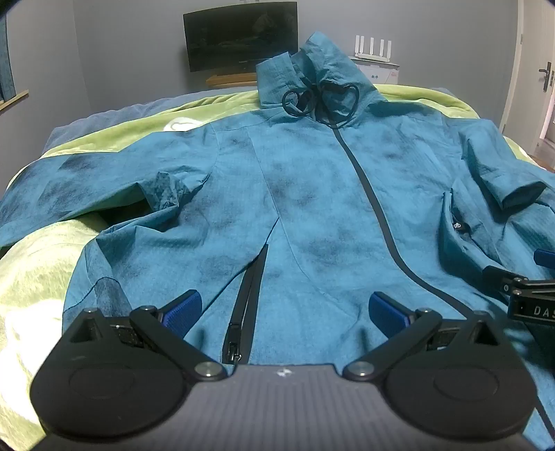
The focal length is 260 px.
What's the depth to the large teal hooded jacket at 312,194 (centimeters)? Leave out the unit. 37.3
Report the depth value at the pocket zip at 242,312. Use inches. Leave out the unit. 9.3
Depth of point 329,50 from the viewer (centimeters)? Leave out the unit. 47.4
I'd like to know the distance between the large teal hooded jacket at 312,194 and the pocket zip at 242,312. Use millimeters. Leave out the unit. 207
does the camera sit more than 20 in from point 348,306 No.
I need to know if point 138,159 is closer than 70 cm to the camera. Yes.
